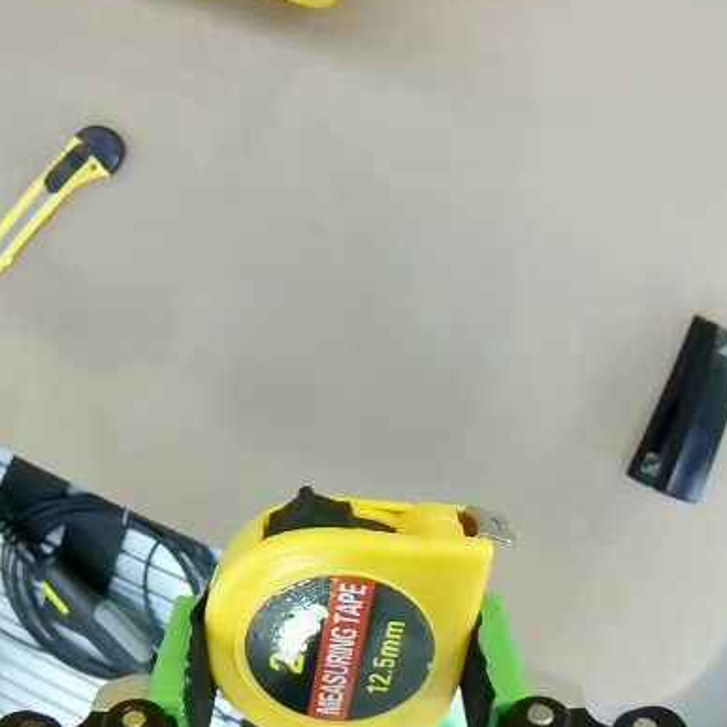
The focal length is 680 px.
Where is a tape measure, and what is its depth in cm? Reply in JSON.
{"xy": [343, 601], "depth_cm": 11.9}
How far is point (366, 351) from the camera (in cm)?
42.7
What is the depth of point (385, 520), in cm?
12.5
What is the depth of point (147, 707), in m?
0.099
